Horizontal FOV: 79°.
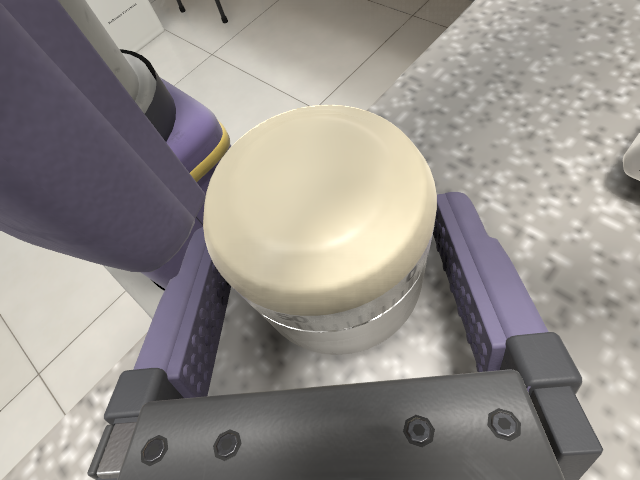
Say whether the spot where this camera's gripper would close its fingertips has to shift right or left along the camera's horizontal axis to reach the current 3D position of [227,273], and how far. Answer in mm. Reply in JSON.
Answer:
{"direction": "left", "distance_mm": 25}

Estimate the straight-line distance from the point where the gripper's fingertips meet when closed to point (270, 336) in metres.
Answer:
0.046

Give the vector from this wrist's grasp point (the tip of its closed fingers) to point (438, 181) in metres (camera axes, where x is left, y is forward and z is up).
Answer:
(-0.046, 0.029, 0.020)

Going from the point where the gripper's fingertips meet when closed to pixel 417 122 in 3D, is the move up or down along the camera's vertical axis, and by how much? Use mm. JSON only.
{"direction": "up", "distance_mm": 50}

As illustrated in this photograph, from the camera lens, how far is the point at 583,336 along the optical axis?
0.123m

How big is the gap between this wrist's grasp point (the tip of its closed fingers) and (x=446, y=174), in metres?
0.062

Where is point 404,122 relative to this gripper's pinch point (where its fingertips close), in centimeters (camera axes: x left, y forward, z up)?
(-3.6, 4.6, 5.0)

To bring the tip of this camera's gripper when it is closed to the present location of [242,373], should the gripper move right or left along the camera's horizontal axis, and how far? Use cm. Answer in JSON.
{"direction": "left", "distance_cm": 3.0}

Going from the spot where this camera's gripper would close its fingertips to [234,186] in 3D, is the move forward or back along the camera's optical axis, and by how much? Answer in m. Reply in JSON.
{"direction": "back", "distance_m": 0.035}

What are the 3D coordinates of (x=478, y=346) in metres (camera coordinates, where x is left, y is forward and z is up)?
(-0.038, 0.091, -0.025)

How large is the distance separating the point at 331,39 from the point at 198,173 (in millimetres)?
1474

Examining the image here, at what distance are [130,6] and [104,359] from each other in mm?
1445

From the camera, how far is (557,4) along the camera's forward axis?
196 millimetres

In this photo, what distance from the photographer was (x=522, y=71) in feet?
0.587

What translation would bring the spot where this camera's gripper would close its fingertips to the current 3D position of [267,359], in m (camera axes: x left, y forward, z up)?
(0.022, 0.006, -0.046)

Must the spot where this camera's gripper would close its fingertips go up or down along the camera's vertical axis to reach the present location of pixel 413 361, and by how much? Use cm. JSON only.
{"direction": "down", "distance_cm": 4.5}

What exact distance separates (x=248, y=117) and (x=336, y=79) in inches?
14.28

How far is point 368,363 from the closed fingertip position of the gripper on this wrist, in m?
0.048

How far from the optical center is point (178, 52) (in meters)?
1.698

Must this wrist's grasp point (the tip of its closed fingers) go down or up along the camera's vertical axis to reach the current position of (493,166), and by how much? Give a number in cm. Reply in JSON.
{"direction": "up", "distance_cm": 2.6}
